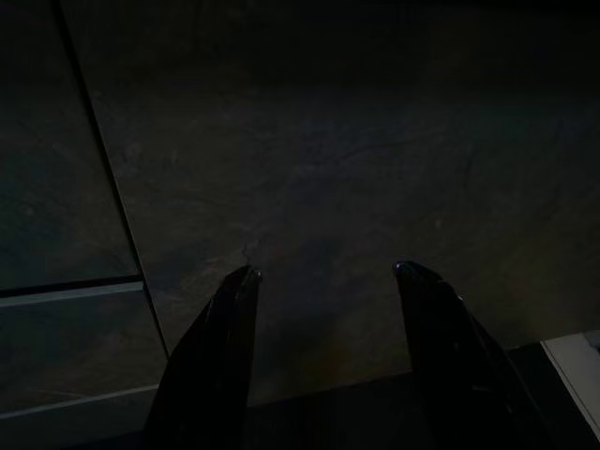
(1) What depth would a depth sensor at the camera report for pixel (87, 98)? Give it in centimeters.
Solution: ~13.5 cm
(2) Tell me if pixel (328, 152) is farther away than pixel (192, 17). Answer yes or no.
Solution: yes
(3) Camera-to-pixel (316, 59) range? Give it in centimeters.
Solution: ~14.3 cm
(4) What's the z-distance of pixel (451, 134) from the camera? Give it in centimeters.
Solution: ~18.0 cm
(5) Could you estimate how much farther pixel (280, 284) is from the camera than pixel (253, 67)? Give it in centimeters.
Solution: ~10.1 cm
